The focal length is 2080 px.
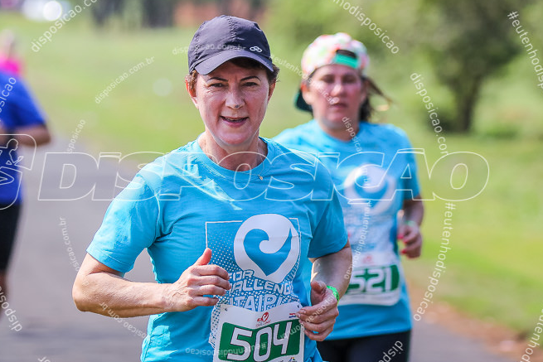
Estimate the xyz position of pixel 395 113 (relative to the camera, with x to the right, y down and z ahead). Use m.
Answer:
(2.42, -1.31, 40.69)

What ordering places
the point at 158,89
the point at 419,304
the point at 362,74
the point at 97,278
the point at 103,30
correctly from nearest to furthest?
the point at 97,278
the point at 362,74
the point at 419,304
the point at 158,89
the point at 103,30

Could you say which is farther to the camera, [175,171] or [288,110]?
[288,110]

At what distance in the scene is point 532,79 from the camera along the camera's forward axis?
33.7m

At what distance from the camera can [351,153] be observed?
8920mm

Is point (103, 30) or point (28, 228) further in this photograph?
point (103, 30)

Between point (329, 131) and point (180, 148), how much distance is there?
8.41ft

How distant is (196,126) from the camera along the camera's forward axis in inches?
1066

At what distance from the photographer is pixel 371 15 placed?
4119 centimetres

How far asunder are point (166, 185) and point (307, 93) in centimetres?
307

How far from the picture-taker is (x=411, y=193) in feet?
30.4

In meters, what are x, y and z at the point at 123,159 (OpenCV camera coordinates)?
(-0.69, -0.10, 9.69)

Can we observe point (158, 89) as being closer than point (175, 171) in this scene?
No

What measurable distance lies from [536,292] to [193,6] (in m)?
20.9

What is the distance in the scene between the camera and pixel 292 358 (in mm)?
6456

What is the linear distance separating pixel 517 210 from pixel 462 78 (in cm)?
1048

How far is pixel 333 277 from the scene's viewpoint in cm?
669

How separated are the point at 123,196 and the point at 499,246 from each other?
17188 mm

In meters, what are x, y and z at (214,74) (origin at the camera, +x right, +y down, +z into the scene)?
(-0.17, -0.31, 6.02)

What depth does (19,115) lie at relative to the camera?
41.6 feet

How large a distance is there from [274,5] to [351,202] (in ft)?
157

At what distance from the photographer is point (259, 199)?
6173 millimetres

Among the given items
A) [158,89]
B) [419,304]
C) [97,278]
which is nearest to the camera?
[97,278]
